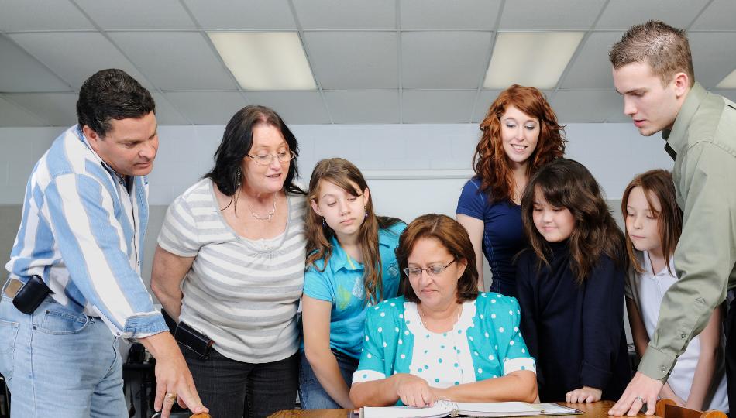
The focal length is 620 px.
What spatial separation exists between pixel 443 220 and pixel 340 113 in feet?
12.5

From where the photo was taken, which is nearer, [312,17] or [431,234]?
[431,234]

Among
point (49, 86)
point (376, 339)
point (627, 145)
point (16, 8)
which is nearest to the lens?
point (376, 339)

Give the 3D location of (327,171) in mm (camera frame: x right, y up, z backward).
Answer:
(-120, 111, -1825)

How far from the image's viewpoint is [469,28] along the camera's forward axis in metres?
3.72

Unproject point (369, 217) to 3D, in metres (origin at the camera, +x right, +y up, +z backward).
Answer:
(0.01, -0.02, -1.88)

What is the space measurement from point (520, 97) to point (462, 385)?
91 centimetres

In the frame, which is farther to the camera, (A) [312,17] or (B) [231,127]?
(A) [312,17]

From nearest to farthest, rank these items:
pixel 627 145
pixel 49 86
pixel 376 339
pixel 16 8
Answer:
pixel 376 339 < pixel 16 8 < pixel 49 86 < pixel 627 145

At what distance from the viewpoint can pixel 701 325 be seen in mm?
1284

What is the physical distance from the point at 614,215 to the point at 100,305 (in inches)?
208

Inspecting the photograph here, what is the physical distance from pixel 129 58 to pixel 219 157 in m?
2.68

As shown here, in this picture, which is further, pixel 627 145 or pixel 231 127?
pixel 627 145

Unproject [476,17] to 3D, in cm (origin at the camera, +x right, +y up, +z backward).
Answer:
(63, 111, -359)

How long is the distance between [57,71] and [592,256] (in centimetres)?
402

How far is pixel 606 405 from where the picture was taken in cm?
139

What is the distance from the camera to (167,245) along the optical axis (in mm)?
1842

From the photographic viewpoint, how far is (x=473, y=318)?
1.66 metres

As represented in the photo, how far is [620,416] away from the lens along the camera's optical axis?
122 cm

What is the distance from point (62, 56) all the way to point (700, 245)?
4.09 m

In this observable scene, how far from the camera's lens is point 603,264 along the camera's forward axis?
5.64ft

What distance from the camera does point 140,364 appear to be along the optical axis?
4.31 m

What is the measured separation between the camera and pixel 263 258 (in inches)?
72.2
